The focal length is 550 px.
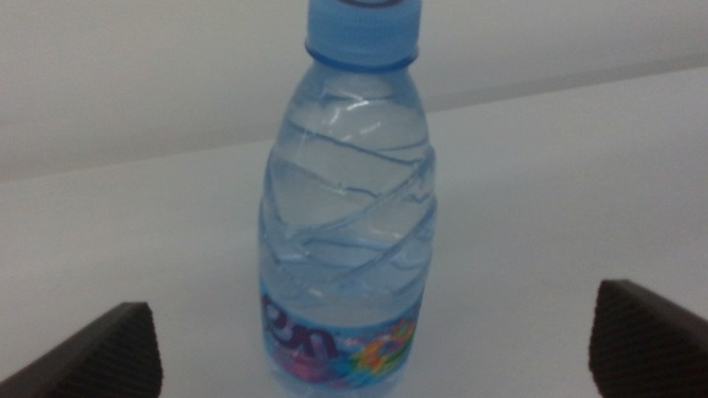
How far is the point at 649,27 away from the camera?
556 millimetres

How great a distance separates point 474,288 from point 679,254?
13.3 cm

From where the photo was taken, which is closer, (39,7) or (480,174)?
(39,7)

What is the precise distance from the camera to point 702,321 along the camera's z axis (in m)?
0.091

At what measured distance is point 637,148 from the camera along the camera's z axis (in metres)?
0.427

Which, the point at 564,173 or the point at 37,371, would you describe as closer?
the point at 37,371

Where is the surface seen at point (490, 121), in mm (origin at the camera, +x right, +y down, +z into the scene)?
(112, -63, 455)

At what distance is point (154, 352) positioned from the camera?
0.306 feet

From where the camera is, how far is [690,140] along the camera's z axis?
438mm

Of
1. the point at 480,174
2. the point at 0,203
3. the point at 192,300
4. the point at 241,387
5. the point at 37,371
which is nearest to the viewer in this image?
the point at 37,371

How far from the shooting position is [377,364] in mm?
217

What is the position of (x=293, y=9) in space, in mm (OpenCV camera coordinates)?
(-44, -139, 406)

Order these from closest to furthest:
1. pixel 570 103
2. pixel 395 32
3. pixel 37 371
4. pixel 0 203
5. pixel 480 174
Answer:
pixel 37 371 → pixel 395 32 → pixel 0 203 → pixel 480 174 → pixel 570 103

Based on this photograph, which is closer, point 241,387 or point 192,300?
point 241,387

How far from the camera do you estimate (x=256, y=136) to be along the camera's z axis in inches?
18.17

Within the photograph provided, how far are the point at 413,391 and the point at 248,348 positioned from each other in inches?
3.31

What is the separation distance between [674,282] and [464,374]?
0.474 ft

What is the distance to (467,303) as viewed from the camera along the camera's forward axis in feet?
1.006

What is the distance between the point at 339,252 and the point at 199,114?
27.3 cm

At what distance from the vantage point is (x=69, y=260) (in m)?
0.302

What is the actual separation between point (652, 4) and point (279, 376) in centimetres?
50.5

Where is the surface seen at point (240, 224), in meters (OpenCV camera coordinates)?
(-0.070, 0.016, 0.343)

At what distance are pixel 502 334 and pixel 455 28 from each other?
284 millimetres
